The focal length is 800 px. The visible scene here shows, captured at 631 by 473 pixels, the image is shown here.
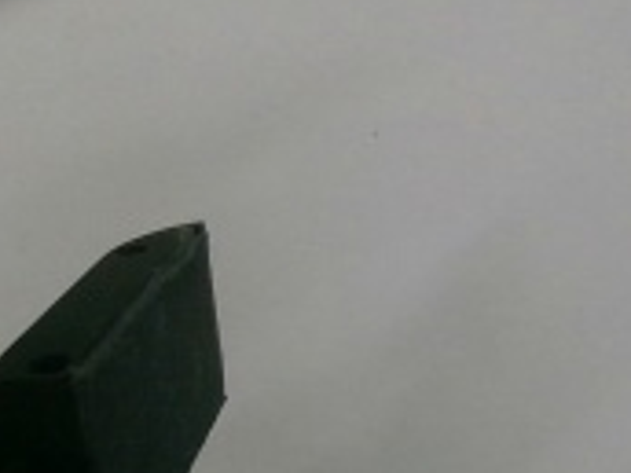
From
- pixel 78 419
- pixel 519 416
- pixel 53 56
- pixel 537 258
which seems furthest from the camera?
pixel 53 56

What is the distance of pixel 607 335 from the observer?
6.66 inches

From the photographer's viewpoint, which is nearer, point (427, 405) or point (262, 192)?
point (427, 405)

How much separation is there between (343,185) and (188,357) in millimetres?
95

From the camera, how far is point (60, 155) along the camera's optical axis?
7.36 inches

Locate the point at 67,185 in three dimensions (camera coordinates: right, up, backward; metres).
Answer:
(-0.053, 0.011, -0.183)

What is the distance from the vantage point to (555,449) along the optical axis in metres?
0.155

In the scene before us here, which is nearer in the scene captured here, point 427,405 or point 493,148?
point 427,405

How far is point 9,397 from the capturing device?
75mm

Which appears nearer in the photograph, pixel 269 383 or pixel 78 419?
pixel 78 419

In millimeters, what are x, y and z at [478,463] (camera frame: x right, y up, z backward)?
(32, -45, -152)

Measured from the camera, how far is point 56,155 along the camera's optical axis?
187mm

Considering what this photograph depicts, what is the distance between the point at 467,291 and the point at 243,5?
0.322 ft

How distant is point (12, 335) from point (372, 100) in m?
0.098

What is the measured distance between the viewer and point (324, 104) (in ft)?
0.657

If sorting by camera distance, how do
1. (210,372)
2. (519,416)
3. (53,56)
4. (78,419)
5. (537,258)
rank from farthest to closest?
(53,56)
(537,258)
(519,416)
(210,372)
(78,419)

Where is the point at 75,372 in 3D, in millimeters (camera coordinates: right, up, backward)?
(-21, -12, -74)

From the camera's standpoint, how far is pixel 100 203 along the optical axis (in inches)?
7.12

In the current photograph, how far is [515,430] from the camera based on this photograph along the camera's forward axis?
0.156m

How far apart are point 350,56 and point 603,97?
0.223ft

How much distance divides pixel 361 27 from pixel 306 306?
0.085m

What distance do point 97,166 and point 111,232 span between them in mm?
18

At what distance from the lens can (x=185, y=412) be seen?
9.7cm
